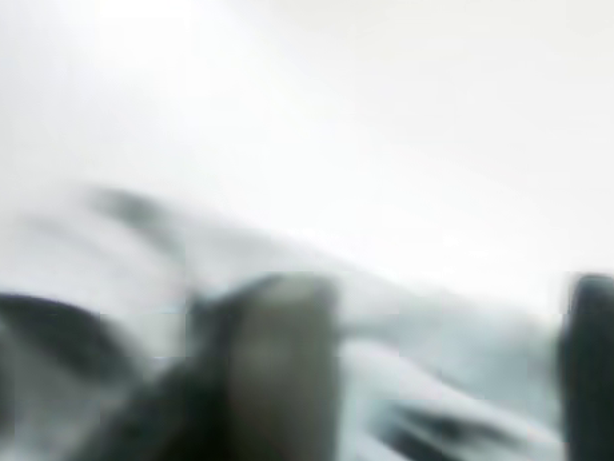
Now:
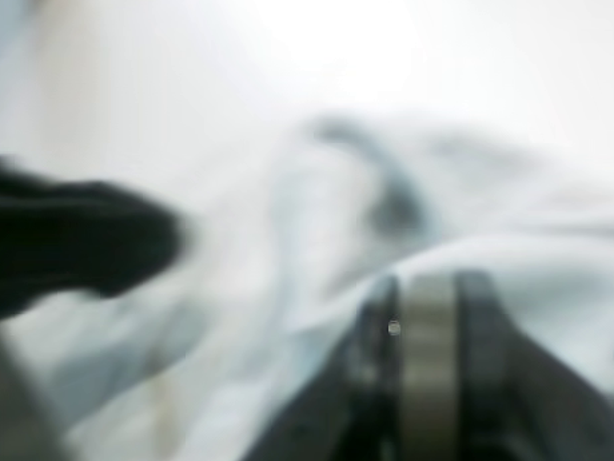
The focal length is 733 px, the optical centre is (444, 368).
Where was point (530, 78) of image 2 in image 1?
[291, 165]
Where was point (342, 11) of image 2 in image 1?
[114, 71]
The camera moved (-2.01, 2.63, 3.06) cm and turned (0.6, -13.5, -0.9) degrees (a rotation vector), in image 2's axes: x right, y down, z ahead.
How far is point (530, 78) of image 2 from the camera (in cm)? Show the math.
Match in image 1: (291, 165)
Lens distortion: small
With the camera's turn undone = (291, 165) rotated by (-0.6, 13.5, 0.9) degrees = (469, 176)
Disparity in y = 176 - 78 = 98 px
Pixels from centre = 176 - 368 = -192 px
Depth = (focal length * move down - pixels from centre * move ahead) / disparity = (733 * 2.63 - (-192) * 3.06) / 98 = (1927.79 - (-587.52)) / 98 = 2515.31 / 98 = 25.7 cm
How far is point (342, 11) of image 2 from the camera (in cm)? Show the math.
Match in image 1: (114, 71)
Lens distortion: small
With the camera's turn undone = (114, 71) rotated by (-0.6, 13.5, 0.9) degrees = (310, 97)
Disparity in y = 97 - 11 = 86 px
Pixels from centre = 97 - 368 = -271 px
Depth = (focal length * move down - pixels from centre * move ahead) / disparity = (733 * 2.63 - (-271) * 3.06) / 86 = (1927.79 - (-829.26)) / 86 = 2757.05 / 86 = 32.1 cm
